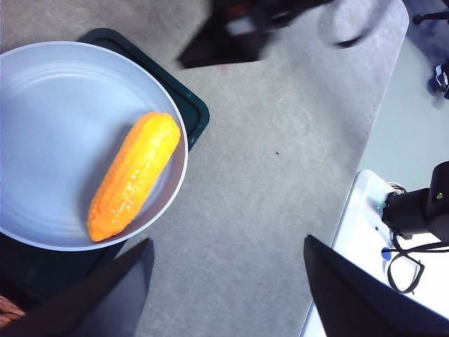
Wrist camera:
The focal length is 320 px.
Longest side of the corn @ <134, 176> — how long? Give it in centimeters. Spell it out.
fourteen centimetres

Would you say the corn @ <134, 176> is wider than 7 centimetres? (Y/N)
N

